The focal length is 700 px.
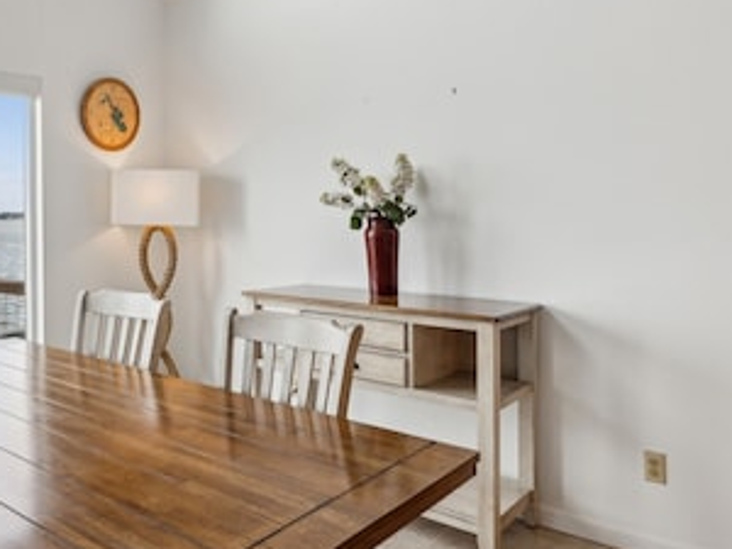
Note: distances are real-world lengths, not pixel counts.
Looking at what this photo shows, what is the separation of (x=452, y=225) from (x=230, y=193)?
1.30m

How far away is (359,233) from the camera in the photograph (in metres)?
3.41

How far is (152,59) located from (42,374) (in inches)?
100

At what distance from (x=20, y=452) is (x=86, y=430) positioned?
0.18 metres

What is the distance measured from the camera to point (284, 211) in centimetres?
364

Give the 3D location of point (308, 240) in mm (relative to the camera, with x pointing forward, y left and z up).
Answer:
(3580, 312, 178)

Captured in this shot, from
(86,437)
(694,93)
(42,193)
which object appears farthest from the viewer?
(42,193)

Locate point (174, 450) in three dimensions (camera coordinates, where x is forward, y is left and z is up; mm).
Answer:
(1475, 414, -375)

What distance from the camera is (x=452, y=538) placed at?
2938 mm

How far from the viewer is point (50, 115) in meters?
3.40

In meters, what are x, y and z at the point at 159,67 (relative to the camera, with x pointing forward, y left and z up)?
(4.03, 1.26, 1.27)

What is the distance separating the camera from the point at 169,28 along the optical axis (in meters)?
4.02

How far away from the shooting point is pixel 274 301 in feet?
10.1

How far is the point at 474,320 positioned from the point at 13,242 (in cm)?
237

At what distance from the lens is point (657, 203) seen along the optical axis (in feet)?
9.19

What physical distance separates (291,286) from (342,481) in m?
2.20

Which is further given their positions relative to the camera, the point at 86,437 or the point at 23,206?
the point at 23,206

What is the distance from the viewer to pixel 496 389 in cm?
268

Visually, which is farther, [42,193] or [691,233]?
[42,193]

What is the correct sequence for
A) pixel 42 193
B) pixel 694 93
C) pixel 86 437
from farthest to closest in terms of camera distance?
1. pixel 42 193
2. pixel 694 93
3. pixel 86 437

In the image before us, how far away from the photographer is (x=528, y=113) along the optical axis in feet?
9.81

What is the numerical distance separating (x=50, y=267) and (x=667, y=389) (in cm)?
280

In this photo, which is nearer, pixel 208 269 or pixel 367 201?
pixel 367 201
